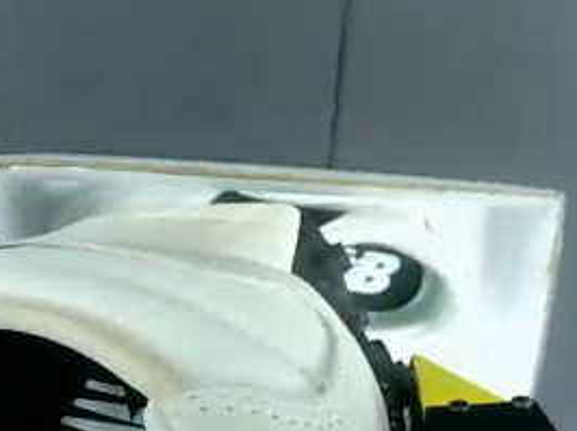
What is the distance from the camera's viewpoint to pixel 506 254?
277mm

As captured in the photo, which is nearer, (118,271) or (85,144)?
(118,271)

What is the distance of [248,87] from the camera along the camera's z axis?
0.340 meters

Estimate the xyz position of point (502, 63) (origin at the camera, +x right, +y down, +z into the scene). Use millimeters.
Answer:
(179, -130, 344)

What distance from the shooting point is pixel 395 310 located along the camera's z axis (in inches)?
12.26

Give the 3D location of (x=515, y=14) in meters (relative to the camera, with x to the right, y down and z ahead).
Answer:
(0.194, -0.179, 0.339)

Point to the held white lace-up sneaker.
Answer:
(244, 388)

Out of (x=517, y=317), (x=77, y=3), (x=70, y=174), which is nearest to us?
(x=70, y=174)

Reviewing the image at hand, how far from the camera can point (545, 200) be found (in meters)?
0.261

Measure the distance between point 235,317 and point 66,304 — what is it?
33 millimetres

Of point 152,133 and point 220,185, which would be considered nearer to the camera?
point 220,185

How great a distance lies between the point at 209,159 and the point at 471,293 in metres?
0.213

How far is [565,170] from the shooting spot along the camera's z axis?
1.181 feet

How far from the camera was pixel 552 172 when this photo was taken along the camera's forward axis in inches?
14.17

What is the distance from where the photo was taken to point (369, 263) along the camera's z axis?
1.031 feet

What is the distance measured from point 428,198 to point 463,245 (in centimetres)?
4.3

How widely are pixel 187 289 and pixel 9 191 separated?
23.4 cm

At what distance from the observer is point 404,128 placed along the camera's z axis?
349mm
